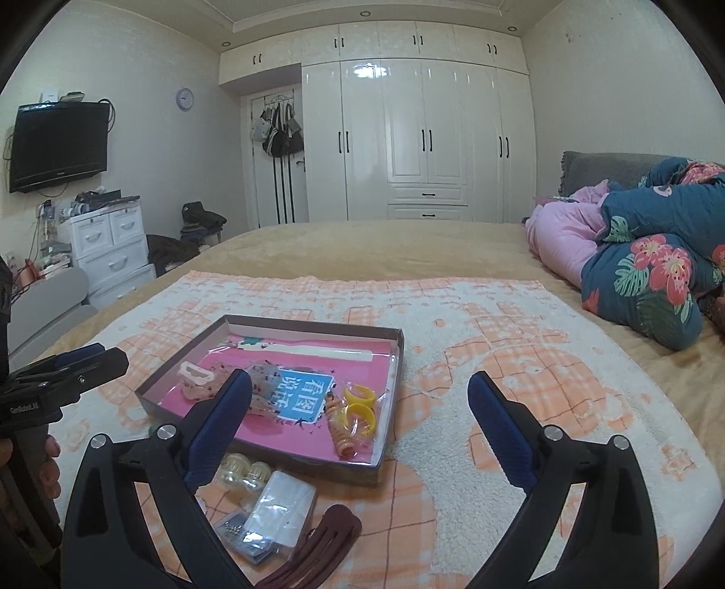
**How far into the scene is the shallow box at x=290, y=469, counting from the camera? (Use n/a if it's out of view.)**
roughly 20.8cm

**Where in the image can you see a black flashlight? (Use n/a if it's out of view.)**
n/a

**Report the point-to-point distance between point x=380, y=311 and point x=595, y=276.**
roughly 49.5cm

